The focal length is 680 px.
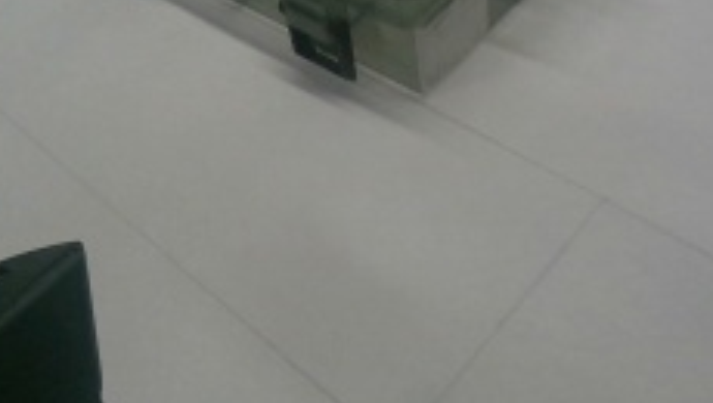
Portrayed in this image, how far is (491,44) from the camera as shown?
238 mm

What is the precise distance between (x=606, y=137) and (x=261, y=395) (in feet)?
0.42

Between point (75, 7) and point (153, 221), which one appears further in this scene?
point (75, 7)

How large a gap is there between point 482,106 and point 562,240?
0.06 m

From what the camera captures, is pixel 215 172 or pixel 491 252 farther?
pixel 215 172

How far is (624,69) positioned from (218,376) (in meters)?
0.16

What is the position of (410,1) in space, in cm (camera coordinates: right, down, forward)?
(1.5, -5.7, 19.5)

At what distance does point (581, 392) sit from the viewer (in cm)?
16.7

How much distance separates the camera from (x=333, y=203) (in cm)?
21.4

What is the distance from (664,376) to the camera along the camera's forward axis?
16.5 cm

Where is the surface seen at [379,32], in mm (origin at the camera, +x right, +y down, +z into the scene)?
(7, -53, 214)

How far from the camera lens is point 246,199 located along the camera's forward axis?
0.725 ft

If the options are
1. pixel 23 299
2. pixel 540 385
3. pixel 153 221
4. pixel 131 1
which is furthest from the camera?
pixel 131 1

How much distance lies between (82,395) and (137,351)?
118 millimetres

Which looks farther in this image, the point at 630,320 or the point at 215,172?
the point at 215,172

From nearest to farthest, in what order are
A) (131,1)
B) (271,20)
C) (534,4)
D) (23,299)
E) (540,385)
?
(23,299) → (540,385) → (534,4) → (271,20) → (131,1)

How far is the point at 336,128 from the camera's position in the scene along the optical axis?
23.1cm

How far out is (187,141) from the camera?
0.24 m

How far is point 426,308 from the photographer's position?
187 mm

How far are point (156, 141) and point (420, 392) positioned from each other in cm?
13.3

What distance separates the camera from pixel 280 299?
0.649 ft

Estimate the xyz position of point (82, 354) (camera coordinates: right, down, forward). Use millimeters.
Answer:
(-35, 19, 84)

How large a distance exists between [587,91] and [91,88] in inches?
7.29
